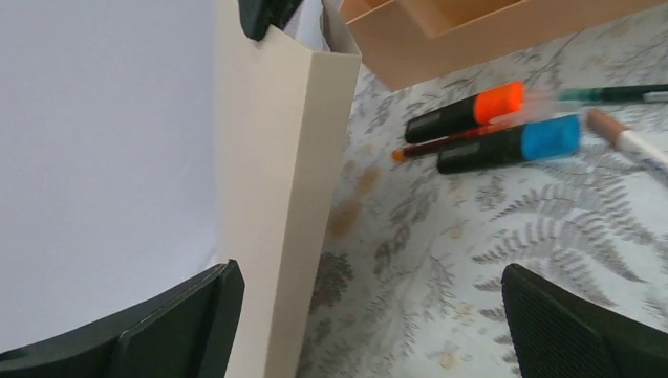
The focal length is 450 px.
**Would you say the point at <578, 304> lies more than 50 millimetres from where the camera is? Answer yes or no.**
Yes.

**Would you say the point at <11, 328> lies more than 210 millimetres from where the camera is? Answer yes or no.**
Yes.

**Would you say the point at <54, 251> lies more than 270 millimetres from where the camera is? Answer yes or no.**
Yes.

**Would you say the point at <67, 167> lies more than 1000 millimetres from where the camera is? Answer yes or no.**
No.

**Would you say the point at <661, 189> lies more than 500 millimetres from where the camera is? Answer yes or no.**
No.

